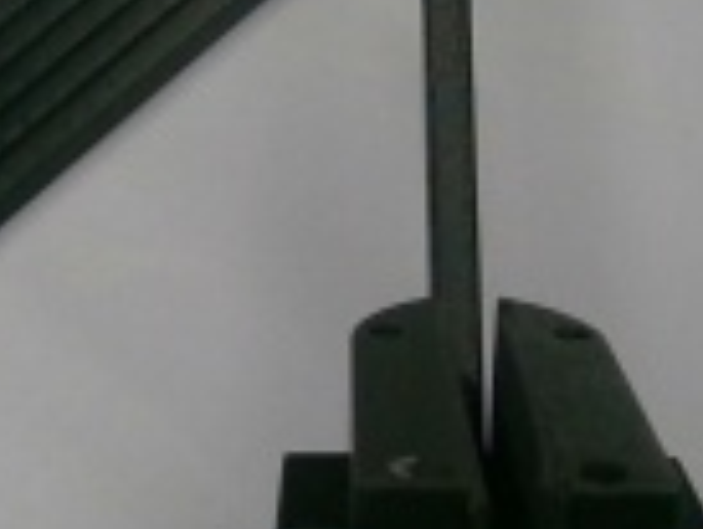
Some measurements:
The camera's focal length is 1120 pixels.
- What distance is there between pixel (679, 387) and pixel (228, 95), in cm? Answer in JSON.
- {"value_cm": 7.9}
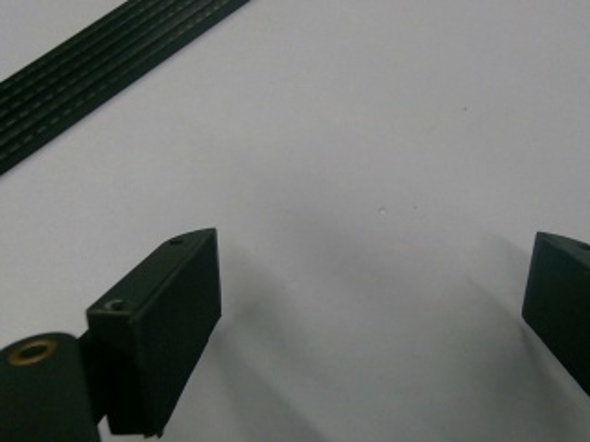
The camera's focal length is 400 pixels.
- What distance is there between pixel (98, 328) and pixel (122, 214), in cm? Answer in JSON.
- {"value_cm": 7.2}
